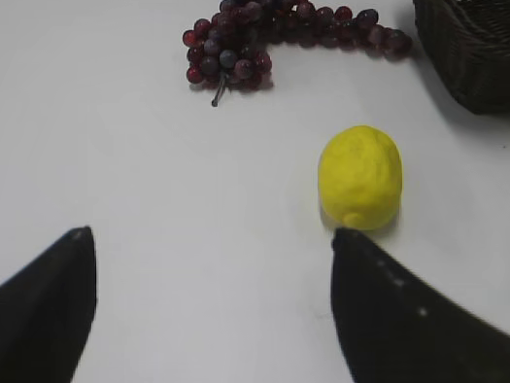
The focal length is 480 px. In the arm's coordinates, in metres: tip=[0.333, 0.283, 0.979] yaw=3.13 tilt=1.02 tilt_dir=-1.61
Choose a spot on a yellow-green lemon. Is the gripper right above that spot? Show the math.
Yellow-green lemon: at (359, 177)
Going straight down, the gripper lands: below the image
Error right in the image ≈ 0.114 m
Error up in the image ≈ 0.137 m
Image right, in the arm's axes = (cos(yaw), sin(yaw)) = (cos(3.13), sin(3.13)) = (-1.000, 0.012)
Image up, in the arm's axes = (-sin(yaw), cos(yaw)) = (-0.012, -1.000)
Move = error right × image right + error up × image up = 0.114 × (-1.000, 0.012) + 0.137 × (-0.012, -1.000) = (-0.116, -0.136) m
Target = tip + move = (0.333, 0.283) + (-0.116, -0.136) = (0.217, 0.147) m
Distance to move = √((-0.116)² + (-0.136)²) = 0.179 m
Lined up (within 0.02 m)? 0.179 ≥ 0.02, so no
